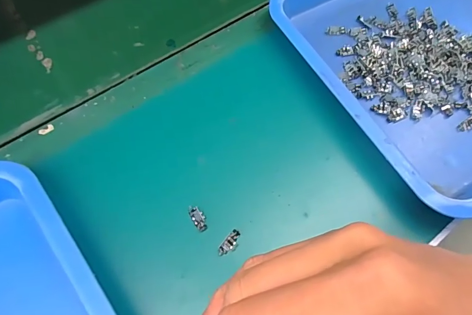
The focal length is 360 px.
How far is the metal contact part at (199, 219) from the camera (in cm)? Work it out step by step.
Edges: (190, 206), (204, 230)
Physical size ≈ 2.8 cm
Size in pixels = √((204 - 190)² + (230 - 206)²) = 28 px
Depth = focal length · physical size / size in pixels = 360 · 2.8 / 28 = 36.0 cm
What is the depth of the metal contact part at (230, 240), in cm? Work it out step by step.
Edges: (238, 230), (219, 255)
Physical size ≈ 3.0 cm
Size in pixels = √((238 - 219)² + (255 - 230)²) = 31 px
Depth = focal length · physical size / size in pixels = 360 · 3.0 / 31 = 34.8 cm
